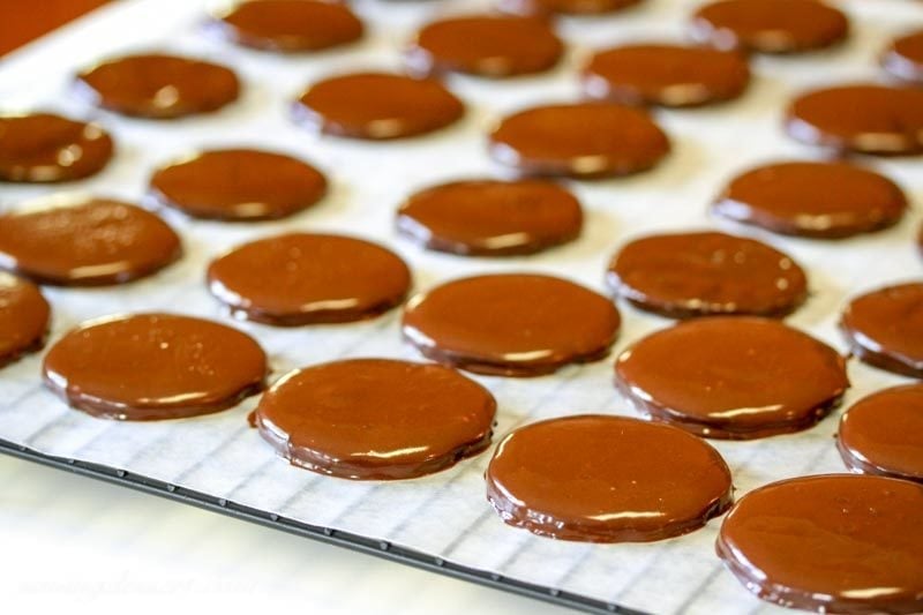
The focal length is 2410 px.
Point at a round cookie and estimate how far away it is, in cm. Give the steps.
Pixel: (375, 419)
Edge pixels: (250, 419), (493, 419)
Size in pixels = 493 - 250 = 243 px
True size: about 5.1 cm
Distance = focal length * true size / size in pixels = 2410 * 5.1 / 243 = 50.6 cm
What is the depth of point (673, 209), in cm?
62.8
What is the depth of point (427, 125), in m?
0.669
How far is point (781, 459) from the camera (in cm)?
50.5
